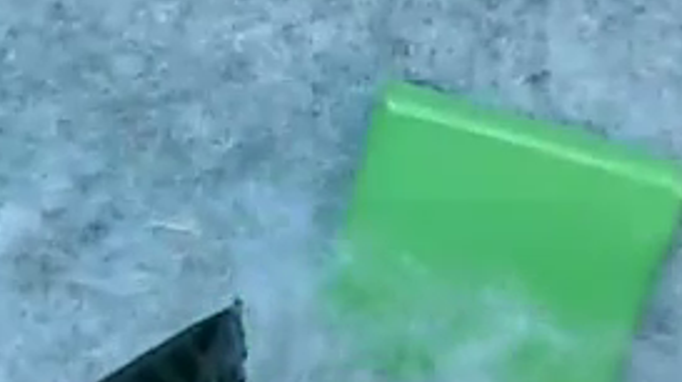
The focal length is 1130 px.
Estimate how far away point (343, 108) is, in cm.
12.8
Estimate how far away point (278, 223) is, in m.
0.133
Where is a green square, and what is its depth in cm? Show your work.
Position in the image: (508, 235)
Opposite edges: (353, 199), (643, 308)
Apparent size = √((643 − 353)² + (308 − 199)²) = 310 px
Real size ≈ 3.4 cm
Depth = focal length × real size ÷ apparent size = 1130 × 3.4 ÷ 310 = 12.4 cm
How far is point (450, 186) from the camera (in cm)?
12.3
